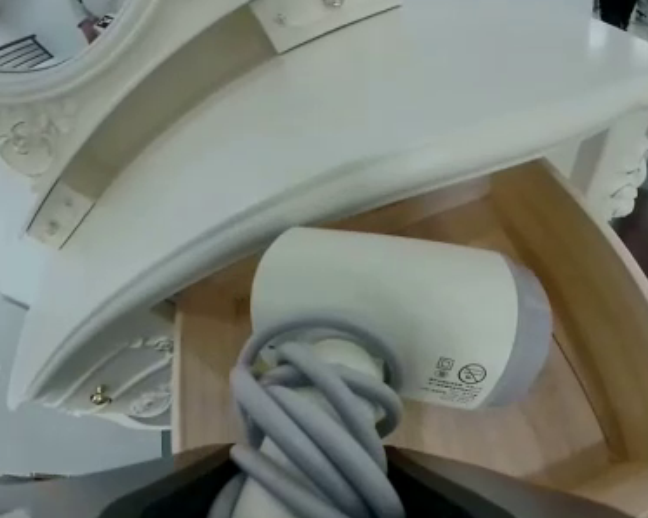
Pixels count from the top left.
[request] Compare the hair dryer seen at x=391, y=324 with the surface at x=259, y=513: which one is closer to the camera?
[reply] The surface at x=259, y=513.
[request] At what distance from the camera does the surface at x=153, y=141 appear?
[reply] 38.7 cm.
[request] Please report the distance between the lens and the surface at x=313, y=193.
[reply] 14.7 cm.
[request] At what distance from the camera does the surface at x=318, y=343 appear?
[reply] 8.8 cm.
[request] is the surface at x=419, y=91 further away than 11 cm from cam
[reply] Yep.
